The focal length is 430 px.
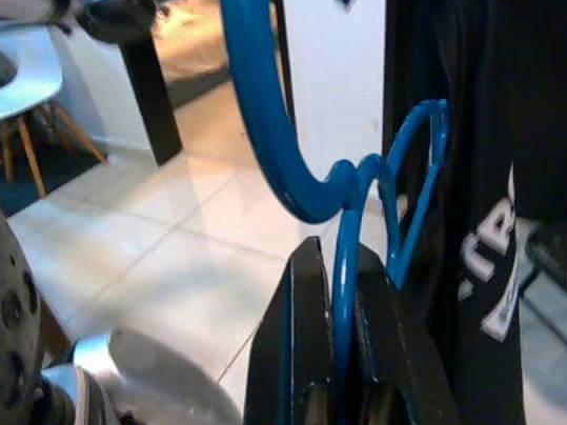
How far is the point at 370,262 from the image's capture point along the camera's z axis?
8.5 centimetres

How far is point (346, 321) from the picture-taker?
0.246 feet

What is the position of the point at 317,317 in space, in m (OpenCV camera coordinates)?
(0.006, 0.018, 0.073)

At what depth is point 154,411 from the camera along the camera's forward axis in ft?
1.21

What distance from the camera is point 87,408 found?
291 millimetres

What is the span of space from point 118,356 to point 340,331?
1.115ft

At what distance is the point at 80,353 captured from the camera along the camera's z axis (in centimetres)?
35.9

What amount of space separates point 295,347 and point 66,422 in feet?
0.88

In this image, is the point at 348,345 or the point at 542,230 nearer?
the point at 348,345

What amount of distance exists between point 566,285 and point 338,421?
36.64 inches

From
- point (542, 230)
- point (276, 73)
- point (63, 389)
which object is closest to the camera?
point (276, 73)

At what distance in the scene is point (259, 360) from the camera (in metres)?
0.07

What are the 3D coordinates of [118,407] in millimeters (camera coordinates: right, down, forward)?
(-135, 158, 354)

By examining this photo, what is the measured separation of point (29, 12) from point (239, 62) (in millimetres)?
338

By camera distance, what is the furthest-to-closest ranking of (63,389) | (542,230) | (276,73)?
(542,230)
(63,389)
(276,73)

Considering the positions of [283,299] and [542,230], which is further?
[542,230]

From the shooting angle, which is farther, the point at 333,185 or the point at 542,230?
the point at 542,230

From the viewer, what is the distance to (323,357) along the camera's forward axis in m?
0.07

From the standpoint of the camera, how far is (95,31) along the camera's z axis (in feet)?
1.10

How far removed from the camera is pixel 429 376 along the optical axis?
0.07 metres

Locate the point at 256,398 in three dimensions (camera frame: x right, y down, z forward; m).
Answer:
(-0.004, 0.027, 0.064)
